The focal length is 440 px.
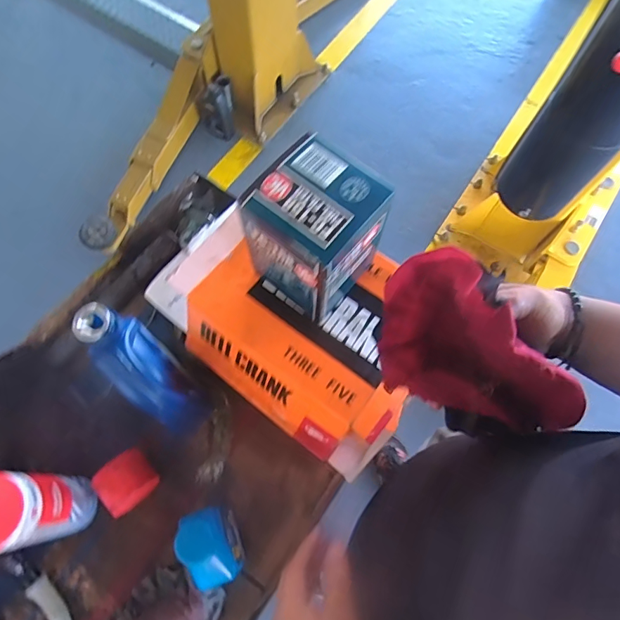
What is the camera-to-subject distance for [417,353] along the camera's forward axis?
1.225 ft

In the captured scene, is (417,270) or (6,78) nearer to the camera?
(417,270)

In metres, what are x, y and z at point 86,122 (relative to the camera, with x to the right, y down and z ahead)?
(-0.947, -0.795, 1.879)

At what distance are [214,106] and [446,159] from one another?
89.8 centimetres

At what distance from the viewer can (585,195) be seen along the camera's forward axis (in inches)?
53.37

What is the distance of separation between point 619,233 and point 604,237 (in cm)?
10.1

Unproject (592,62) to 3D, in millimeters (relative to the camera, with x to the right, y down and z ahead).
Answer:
(555, -486, 871)

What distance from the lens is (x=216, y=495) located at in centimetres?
57.3

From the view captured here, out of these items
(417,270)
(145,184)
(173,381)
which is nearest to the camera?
(417,270)

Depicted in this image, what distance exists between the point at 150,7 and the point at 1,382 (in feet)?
6.695

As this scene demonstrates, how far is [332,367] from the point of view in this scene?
1.594ft

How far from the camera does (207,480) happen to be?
0.575 metres

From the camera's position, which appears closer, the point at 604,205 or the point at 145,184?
the point at 604,205

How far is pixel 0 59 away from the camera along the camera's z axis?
1.816 m

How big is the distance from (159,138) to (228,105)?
11.54 inches

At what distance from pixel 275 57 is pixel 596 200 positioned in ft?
4.023

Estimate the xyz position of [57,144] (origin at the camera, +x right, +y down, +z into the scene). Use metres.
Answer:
(-1.079, -0.707, 1.892)

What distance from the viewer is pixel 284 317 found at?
50.9 cm

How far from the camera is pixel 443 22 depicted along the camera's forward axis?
193.3 centimetres

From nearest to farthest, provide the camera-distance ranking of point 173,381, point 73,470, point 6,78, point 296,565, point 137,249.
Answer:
1. point 296,565
2. point 173,381
3. point 73,470
4. point 137,249
5. point 6,78

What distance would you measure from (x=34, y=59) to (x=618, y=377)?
2288mm

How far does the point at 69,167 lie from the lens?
1.921 meters
